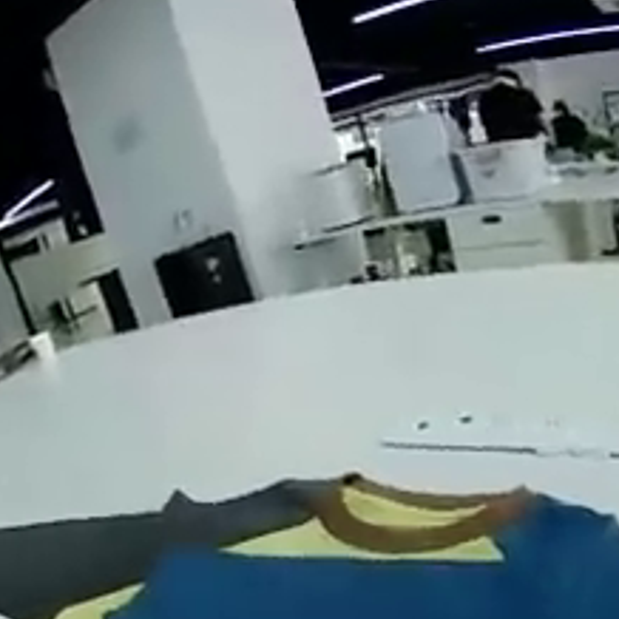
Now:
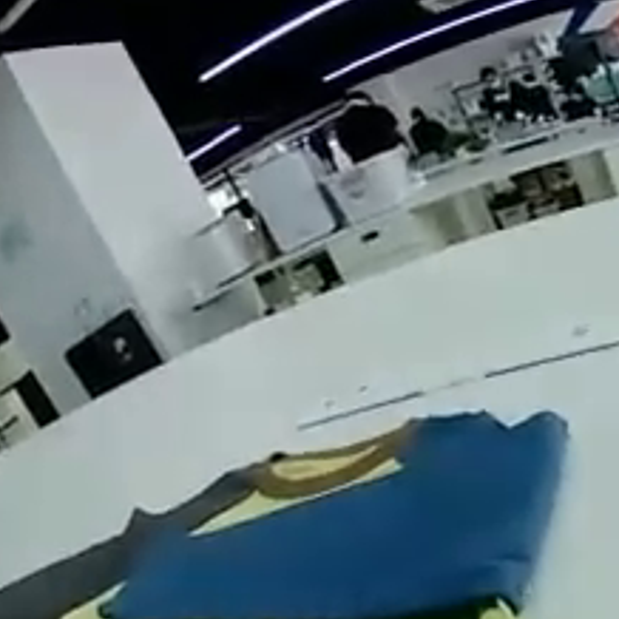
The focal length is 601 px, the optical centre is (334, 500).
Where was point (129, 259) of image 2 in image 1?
[241, 182]
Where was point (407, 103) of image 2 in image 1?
[554, 94]
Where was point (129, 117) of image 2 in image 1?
[272, 41]
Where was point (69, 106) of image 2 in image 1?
[214, 17]
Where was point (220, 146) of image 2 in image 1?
[358, 89]
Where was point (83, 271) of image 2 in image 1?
[192, 182]
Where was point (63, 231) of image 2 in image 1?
[180, 139]
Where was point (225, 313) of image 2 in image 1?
[326, 260]
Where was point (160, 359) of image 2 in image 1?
[251, 294]
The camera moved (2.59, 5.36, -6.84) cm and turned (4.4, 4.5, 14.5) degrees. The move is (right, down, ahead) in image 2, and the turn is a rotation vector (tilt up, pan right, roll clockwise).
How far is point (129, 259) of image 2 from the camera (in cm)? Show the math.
Match in image 1: (241, 182)
Lens distortion: too large to triangulate
Depth ≈ 257.8 cm
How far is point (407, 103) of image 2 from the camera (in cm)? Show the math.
Match in image 1: (554, 94)
Lens distortion: too large to triangulate
Depth ≈ 528.7 cm
